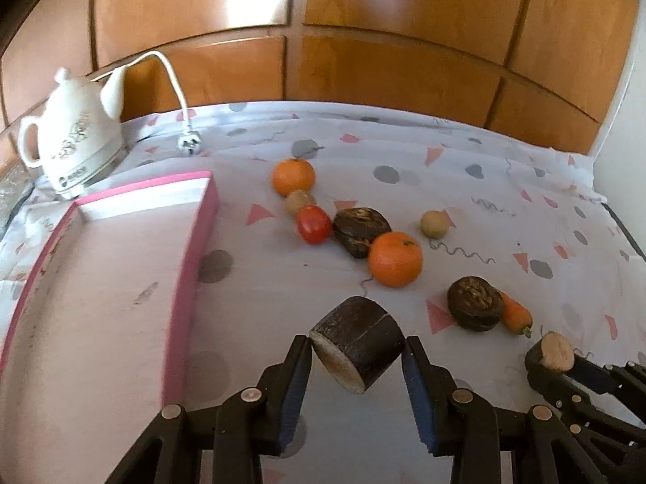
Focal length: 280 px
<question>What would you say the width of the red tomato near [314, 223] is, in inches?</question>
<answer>1.0 in</answer>
